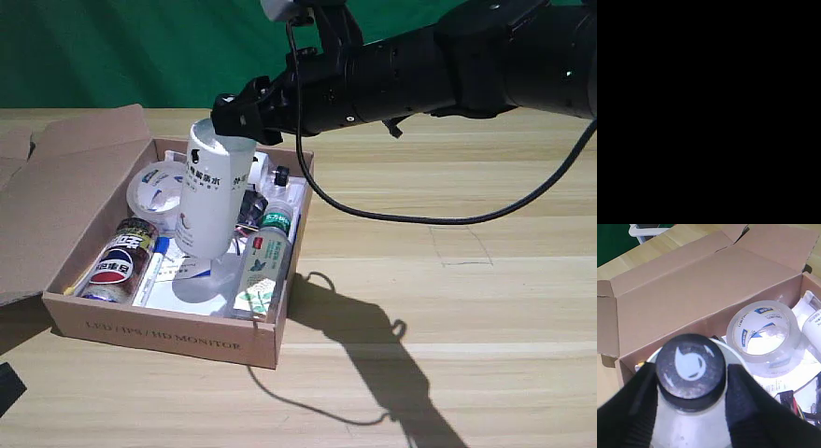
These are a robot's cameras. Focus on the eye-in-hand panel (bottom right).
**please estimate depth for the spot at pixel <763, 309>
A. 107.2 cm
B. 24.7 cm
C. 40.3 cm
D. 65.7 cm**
C

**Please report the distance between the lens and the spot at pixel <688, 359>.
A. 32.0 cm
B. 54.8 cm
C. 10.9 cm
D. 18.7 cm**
C

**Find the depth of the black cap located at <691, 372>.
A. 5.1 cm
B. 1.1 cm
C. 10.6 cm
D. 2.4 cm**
C

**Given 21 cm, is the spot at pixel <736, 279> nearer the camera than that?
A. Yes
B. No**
B

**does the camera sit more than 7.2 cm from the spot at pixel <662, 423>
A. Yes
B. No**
A

